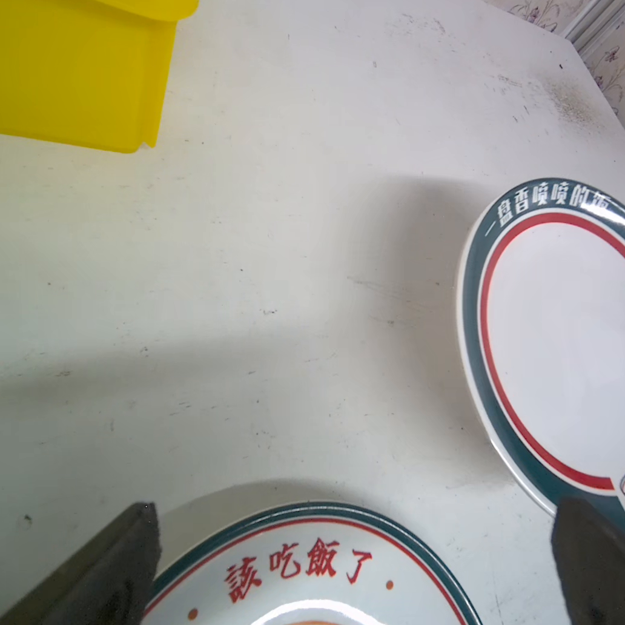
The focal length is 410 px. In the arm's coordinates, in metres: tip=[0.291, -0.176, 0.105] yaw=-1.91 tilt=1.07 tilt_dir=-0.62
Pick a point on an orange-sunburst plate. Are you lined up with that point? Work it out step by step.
Orange-sunburst plate: pixel (309, 566)
Going straight down, the gripper lands at: (261, 538)
Offset right in the image ≈ 0.022 m
Offset up in the image ≈ -0.009 m
Image right, in the arm's axes = (cos(yaw), sin(yaw)) = (cos(-1.91), sin(-1.91)) = (-0.333, -0.943)
Image up, in the arm's axes = (-sin(yaw), cos(yaw)) = (0.943, -0.333)
Move = offset right × image right + offset up × image up = 0.022 × (-0.333, -0.943) + (-0.009) × (0.943, -0.333) = (-0.016, -0.018) m
New position = tip + move = (0.291, -0.176) + (-0.016, -0.018) = (0.275, -0.194) m
Distance to move = √((-0.016)² + (-0.018)²) = 0.024 m
Lined up (within 0.02 m)? 0.024 ≥ 0.02, so no
